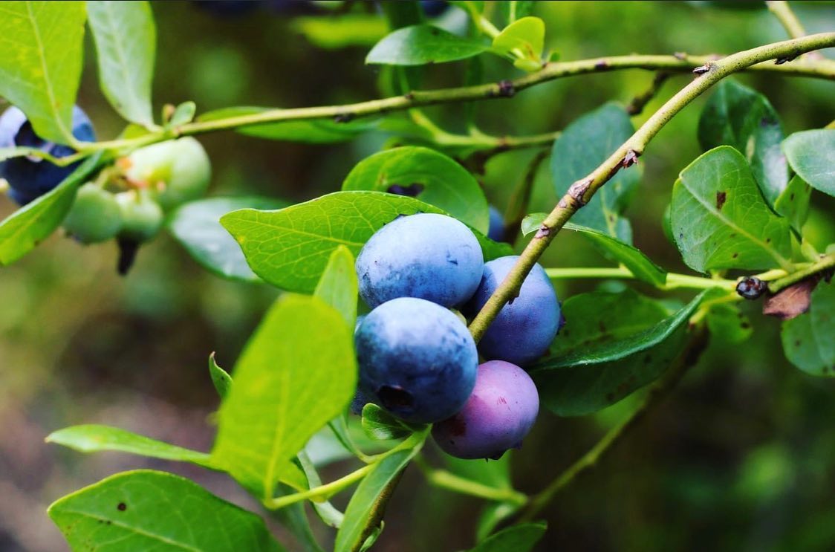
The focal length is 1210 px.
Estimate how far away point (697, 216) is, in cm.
15.1
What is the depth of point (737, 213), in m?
0.154
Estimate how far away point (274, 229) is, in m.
0.149
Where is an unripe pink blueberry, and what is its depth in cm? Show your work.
Location: (491, 414)
Opposite edges: (452, 455), (529, 376)
Size in the image = √((529 - 452)² + (455 - 376)²) = 110 px
Real size ≈ 1.3 cm
Depth = focal length · real size / size in the image = 1210 · 1.3 / 110 = 14.3 cm
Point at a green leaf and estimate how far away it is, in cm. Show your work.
Location: (321, 234)
Opposite edges: (241, 244), (506, 244)
Size in the image = 506 - 241 = 265 px
Real size ≈ 3.3 cm
Depth = focal length · real size / size in the image = 1210 · 3.3 / 265 = 15.1 cm
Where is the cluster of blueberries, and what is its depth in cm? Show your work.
Location: (442, 340)
Opposite edges: (395, 220), (504, 452)
Size in the image = √((504 - 395)² + (452 - 220)²) = 256 px
Real size ≈ 3.0 cm
Depth = focal length · real size / size in the image = 1210 · 3.0 / 256 = 14.2 cm
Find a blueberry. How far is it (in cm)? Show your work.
Location: (420, 261)
Opposite edges: (356, 268), (482, 255)
Size in the image = √((482 - 356)² + (268 - 255)²) = 127 px
Real size ≈ 1.5 cm
Depth = focal length · real size / size in the image = 1210 · 1.5 / 127 = 14.3 cm
